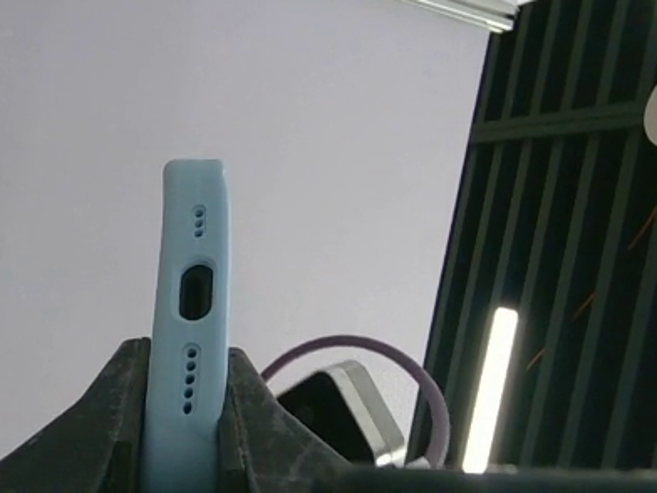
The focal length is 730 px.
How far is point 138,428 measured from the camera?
9.5 centimetres

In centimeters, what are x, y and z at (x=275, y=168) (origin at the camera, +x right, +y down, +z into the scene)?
(-7.2, -10.1, 95.1)

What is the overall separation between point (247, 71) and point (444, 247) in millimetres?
377

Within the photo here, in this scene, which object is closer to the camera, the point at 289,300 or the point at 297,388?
the point at 297,388

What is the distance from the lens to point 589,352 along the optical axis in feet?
7.46

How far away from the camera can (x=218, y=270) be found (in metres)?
0.12

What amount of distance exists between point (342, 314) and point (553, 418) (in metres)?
1.62

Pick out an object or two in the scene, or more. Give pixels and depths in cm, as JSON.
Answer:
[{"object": "case", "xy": [196, 272], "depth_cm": 12.3}]

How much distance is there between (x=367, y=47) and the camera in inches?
39.09

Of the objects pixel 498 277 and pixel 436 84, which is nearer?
pixel 436 84

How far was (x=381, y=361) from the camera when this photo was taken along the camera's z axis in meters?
1.05

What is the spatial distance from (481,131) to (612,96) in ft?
1.86

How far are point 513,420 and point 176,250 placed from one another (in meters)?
2.61

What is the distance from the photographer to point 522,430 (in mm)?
2564

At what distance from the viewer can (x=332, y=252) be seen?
3.270 ft

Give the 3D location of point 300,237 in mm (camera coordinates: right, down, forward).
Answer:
(-40, -12, 975)

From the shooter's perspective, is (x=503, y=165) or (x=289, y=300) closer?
(x=289, y=300)

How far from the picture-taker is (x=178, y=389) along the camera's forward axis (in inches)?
4.17
